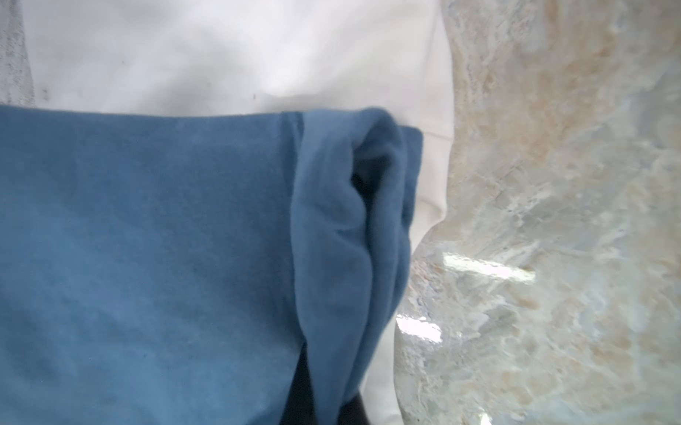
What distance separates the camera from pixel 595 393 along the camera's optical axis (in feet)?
0.441

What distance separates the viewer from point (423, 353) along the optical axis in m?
0.151

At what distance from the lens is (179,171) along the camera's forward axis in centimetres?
9.0

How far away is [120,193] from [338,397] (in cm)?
10.0

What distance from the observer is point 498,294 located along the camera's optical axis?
13.4 centimetres

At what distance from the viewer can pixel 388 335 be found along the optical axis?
0.501 feet

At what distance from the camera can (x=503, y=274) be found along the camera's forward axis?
0.131 metres

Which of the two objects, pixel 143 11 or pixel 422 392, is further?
pixel 422 392

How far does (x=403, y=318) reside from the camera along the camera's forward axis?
149 millimetres

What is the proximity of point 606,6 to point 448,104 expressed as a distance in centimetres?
6.3

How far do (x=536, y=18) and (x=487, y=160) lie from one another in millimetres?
55

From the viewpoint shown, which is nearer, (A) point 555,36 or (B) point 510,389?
(A) point 555,36

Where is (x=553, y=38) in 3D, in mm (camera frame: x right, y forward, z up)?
(89, 108, 68)

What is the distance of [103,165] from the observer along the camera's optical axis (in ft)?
0.291

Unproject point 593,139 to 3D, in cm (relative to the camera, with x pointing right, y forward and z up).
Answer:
(10.9, 11.2, 2.9)

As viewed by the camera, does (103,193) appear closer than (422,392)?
Yes

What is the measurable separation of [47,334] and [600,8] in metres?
0.258
